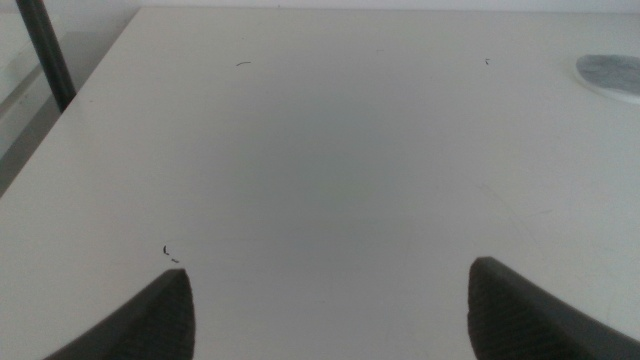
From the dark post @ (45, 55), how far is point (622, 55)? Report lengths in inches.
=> 22.1 inches or so.
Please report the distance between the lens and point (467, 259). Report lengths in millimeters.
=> It's roughly 267 millimeters from the lens.
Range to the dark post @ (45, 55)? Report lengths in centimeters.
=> Its depth is about 37.7 centimeters.
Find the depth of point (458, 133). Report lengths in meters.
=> Somewhere near 0.370 meters.
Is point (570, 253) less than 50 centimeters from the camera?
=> Yep
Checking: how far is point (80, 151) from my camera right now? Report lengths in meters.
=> Looks like 0.345 meters.
